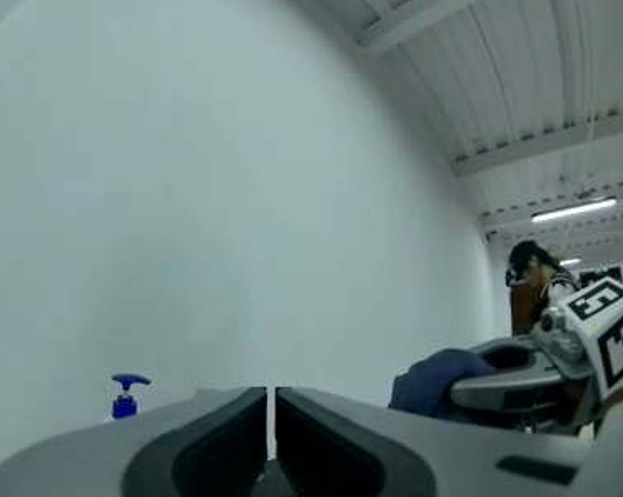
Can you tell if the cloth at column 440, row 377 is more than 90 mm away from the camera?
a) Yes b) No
a
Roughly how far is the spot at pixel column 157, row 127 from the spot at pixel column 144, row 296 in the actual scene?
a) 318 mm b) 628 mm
a
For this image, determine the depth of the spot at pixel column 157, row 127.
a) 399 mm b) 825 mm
a
